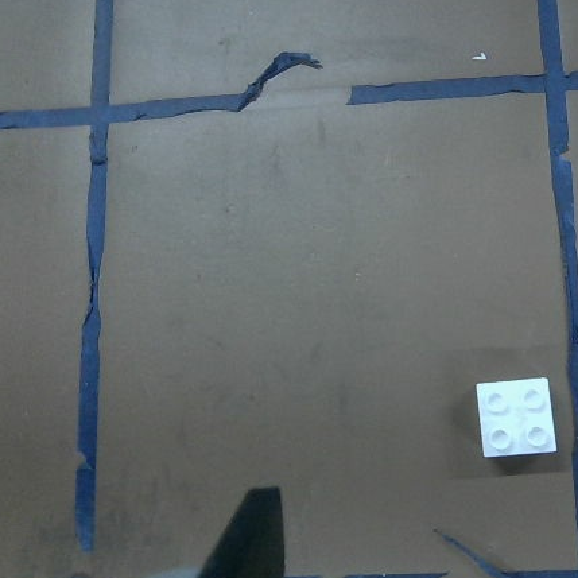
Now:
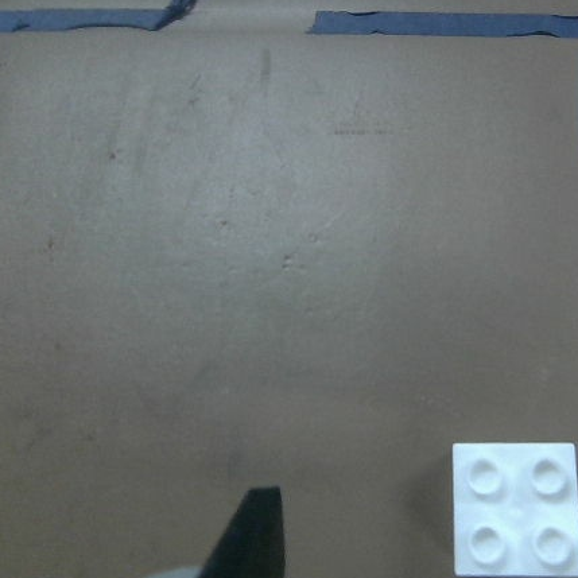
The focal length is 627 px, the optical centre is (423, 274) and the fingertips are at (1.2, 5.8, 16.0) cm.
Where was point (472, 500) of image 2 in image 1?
[490, 415]
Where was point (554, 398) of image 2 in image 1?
[535, 348]
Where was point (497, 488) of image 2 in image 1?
[504, 408]
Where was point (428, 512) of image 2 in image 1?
[463, 422]
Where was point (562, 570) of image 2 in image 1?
[543, 449]
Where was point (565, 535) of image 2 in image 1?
[544, 430]
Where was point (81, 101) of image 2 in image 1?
[197, 171]
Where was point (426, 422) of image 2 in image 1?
[457, 370]
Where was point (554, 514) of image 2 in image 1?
[537, 419]
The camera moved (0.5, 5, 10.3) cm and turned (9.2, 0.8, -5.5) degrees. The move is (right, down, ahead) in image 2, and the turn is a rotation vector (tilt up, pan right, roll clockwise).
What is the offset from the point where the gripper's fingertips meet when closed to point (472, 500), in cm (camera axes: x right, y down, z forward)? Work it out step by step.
Match in image 1: (490, 415)
Lens distortion: small
Corrected for the turn = (490, 415) rotated by (-9.2, -0.8, 5.5) degrees = (465, 531)
Shift in y = 531 - 500 = 31 px
Pixels from centre = 531 - 274 = 257 px
Depth = (focal length * move down - pixels from centre * move ahead) / shift = (627 * 5 - 257 * 10.3) / 31 = (3135 - 2647.1) / 31 = 487.9 / 31 = 15.7 cm
Right of the camera = (x - centre x) * depth / focal length = (472 - 423) * 15.7 / 627 = 1.2 cm
Down from the camera = (y - centre y) * depth / focal length = (500 - 274) * 15.7 / 627 = 5.7 cm
Offset = (right, down, depth) - fingertips = (1.2, 5.7, 15.7) - (1.2, 5.8, 16.0) = (0.0, -0.1, -0.3) cm
Is that point where the fingertips would close? yes
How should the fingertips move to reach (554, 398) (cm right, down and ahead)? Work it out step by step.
Match in image 1: (535, 348)
Lens distortion: small
Corrected for the turn = (535, 348) rotated by (-9.2, -0.8, 5.5) degrees = (517, 463)
Shift in y = 463 - 398 = 65 px
Pixels from centre = 463 - 274 = 189 px
Depth = (focal length * move down - pixels from centre * move ahead) / shift = (627 * 5 - 189 * 10.3) / 65 = (3135 - 1946.7) / 65 = 1188.3 / 65 = 18.3 cm
Right of the camera = (x - centre x) * depth / focal length = (554 - 423) * 18.3 / 627 = 3.8 cm
Down from the camera = (y - centre y) * depth / focal length = (398 - 274) * 18.3 / 627 = 3.6 cm
Offset = (right, down, depth) - fingertips = (3.8, 3.6, 18.3) - (1.2, 5.8, 16.0) = (2.6, -2.2, 2.3) cm
Is that point where the fingertips would close? no
